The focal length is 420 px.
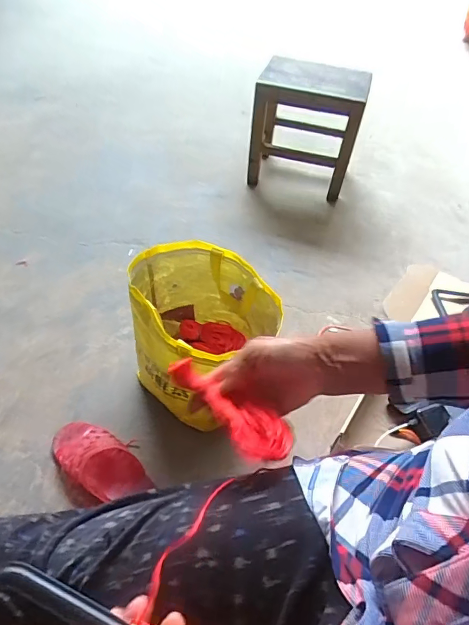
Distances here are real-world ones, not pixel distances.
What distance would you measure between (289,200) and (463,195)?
1.629ft

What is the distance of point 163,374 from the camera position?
0.712 meters

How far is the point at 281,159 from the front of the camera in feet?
3.837

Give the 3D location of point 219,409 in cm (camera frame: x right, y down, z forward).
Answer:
(-1.6, 10.0, 43.5)

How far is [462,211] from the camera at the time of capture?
46.69 inches

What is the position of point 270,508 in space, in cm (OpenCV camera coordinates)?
(3.3, 18.3, 39.4)

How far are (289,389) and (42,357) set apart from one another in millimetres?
622

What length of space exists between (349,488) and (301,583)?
87 mm

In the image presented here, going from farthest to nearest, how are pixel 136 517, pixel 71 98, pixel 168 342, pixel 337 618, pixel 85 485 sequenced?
1. pixel 71 98
2. pixel 85 485
3. pixel 168 342
4. pixel 136 517
5. pixel 337 618

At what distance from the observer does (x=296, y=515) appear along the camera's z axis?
37.9 centimetres

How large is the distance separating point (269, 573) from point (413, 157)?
3.934ft

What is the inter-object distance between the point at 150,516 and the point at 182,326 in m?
0.467

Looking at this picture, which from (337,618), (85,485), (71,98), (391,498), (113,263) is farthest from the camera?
(71,98)

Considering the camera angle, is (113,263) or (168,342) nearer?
(168,342)

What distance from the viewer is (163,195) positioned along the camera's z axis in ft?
3.979

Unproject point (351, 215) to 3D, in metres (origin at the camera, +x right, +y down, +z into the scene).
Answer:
(0.306, -0.254, 1.111)

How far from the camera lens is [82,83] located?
1.395 meters

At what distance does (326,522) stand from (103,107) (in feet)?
4.543

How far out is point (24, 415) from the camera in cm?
79.6

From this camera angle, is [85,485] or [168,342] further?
[85,485]

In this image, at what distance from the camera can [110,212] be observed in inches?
46.99

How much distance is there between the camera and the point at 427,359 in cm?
41.6

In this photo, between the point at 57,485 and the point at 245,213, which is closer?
the point at 57,485
